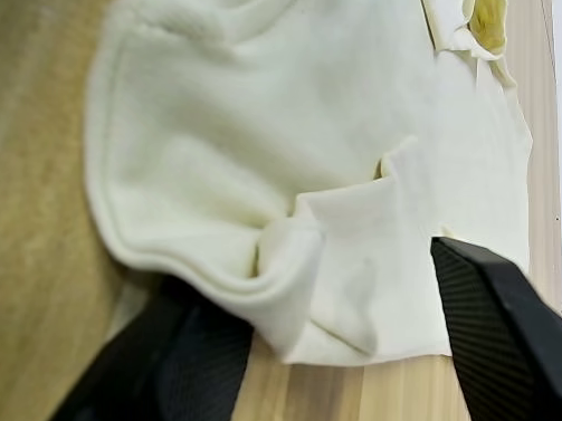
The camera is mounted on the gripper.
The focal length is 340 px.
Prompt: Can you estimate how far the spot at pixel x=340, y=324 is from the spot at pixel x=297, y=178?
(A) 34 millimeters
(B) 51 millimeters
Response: (B) 51 millimeters

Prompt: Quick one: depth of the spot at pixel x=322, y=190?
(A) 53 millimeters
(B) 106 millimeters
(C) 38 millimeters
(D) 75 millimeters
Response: (B) 106 millimeters

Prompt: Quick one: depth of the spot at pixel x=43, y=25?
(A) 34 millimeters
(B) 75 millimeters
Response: (B) 75 millimeters

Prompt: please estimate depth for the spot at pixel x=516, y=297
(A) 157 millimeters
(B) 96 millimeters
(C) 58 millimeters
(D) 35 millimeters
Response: (C) 58 millimeters

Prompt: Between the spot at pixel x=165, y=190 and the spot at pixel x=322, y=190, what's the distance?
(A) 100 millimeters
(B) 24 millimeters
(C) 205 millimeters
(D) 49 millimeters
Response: (D) 49 millimeters

